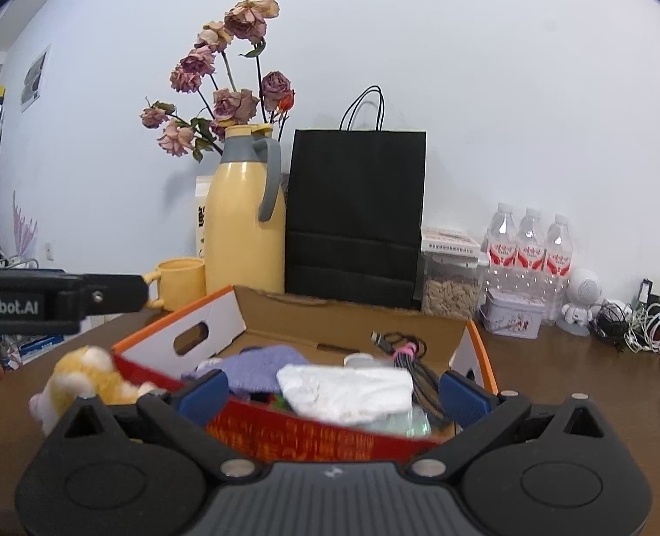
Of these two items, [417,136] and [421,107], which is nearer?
[417,136]

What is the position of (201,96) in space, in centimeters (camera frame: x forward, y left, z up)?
(72.5, 33.6, 45.7)

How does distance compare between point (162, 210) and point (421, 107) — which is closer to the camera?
point (421, 107)

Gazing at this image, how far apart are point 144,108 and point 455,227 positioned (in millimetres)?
949

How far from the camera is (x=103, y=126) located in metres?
0.876

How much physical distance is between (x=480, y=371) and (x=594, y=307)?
48.7 cm

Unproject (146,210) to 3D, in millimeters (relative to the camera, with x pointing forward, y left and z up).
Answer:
(872, 557, 187)

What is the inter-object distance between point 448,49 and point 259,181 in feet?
1.616

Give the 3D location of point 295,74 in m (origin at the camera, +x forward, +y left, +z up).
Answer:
(0.656, 0.080, 0.451)

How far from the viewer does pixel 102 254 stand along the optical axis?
3.240 feet

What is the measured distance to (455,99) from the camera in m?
0.569

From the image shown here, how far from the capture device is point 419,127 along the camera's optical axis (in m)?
0.606

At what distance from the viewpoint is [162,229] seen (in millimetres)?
864

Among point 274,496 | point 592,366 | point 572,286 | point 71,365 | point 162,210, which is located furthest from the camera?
point 162,210

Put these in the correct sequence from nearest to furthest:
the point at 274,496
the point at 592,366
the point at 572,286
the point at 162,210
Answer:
the point at 274,496 < the point at 592,366 < the point at 572,286 < the point at 162,210

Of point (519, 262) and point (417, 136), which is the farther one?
point (519, 262)

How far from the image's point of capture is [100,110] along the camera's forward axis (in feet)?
2.854

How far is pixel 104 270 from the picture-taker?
1.000 m

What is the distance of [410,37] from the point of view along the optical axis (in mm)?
561

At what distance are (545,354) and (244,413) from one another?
0.469 metres

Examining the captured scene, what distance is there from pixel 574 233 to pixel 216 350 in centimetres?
70.0

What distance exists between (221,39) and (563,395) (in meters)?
0.805

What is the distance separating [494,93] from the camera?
53.9 cm
